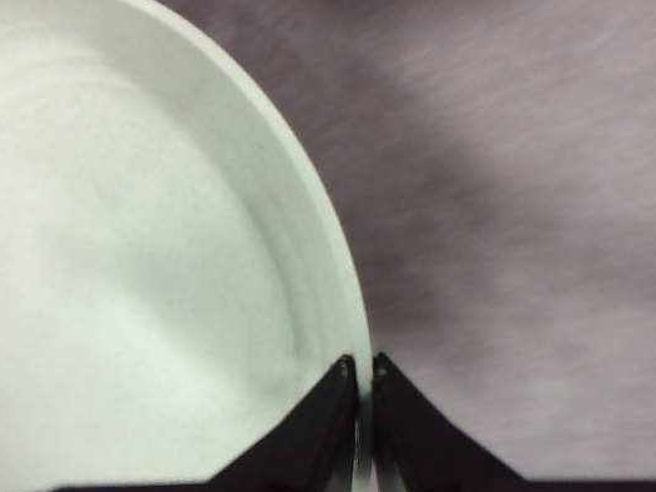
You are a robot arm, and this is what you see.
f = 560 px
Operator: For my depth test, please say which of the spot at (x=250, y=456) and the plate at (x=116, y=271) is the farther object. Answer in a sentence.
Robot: Between the spot at (x=250, y=456) and the plate at (x=116, y=271), the greater distance from the camera belongs to the plate at (x=116, y=271).
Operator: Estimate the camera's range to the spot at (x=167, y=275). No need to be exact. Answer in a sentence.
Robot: From the viewpoint of this photo, the spot at (x=167, y=275) is 172 mm away.
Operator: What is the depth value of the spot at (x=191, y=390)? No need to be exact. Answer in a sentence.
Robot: From where the picture was taken, the spot at (x=191, y=390) is about 175 mm away.
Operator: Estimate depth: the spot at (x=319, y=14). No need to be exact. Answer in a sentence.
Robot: The range from the camera to the spot at (x=319, y=14) is 165 mm.
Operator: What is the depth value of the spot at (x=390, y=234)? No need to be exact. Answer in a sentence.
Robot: The depth of the spot at (x=390, y=234) is 165 mm.
